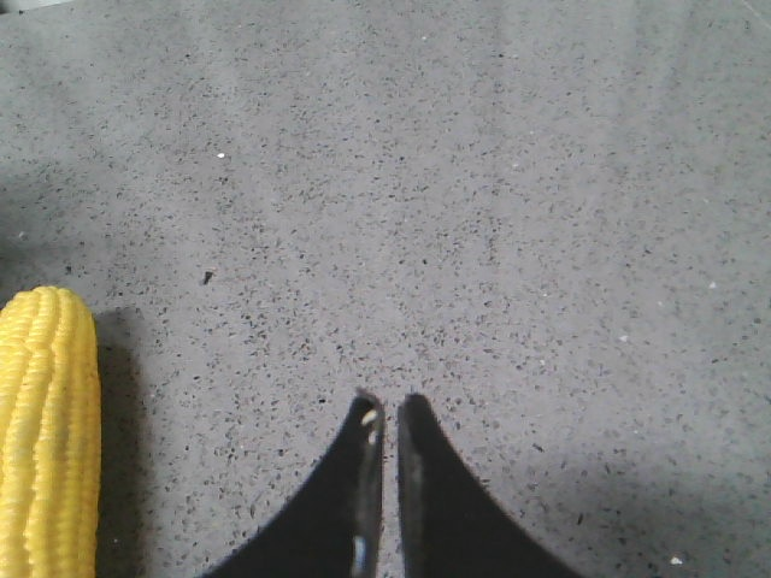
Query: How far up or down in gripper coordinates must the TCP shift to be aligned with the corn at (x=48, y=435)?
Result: Shift 5.2 cm down.
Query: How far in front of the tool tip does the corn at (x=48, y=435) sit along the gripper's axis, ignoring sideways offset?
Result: 7.6 cm along the approach axis.
